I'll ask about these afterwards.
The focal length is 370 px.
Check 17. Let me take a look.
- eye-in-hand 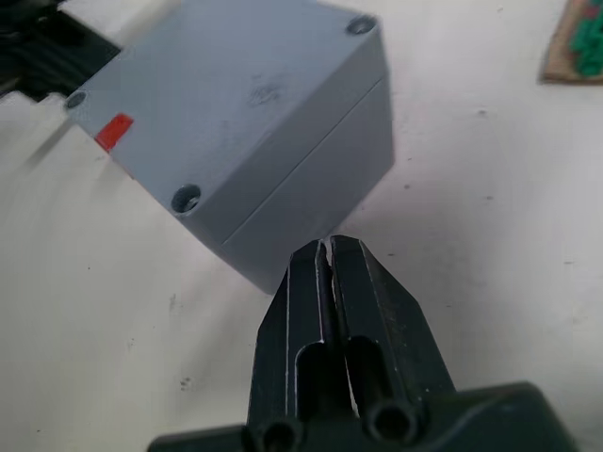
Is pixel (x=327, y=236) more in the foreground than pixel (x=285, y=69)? no
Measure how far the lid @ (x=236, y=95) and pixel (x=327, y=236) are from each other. 0.05 m
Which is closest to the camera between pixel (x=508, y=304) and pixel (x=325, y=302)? pixel (x=325, y=302)
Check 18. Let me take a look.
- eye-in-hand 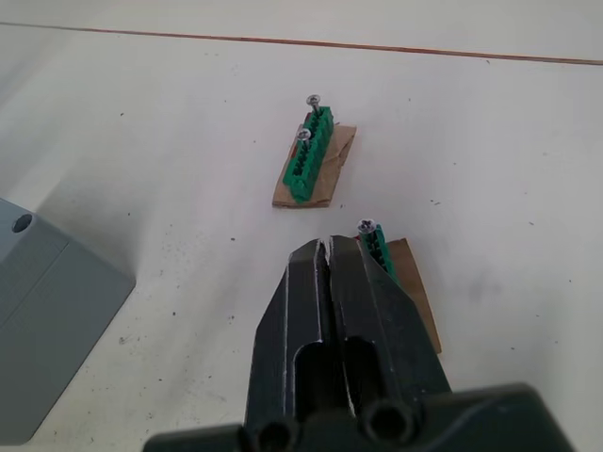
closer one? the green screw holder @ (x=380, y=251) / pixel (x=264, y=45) the green screw holder @ (x=380, y=251)
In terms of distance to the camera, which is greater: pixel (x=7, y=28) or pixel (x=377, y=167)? pixel (x=7, y=28)
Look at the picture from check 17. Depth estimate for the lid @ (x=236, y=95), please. 0.08 m
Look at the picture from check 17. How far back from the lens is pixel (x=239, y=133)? 0.08 m
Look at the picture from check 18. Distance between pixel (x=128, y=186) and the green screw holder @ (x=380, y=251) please 0.14 m
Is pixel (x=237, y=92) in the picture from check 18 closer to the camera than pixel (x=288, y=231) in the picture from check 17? no
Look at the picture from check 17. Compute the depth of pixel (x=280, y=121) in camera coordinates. 0.08 m
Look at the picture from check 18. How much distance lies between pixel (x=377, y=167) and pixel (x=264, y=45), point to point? 0.11 m
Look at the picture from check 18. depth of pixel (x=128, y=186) 0.19 m
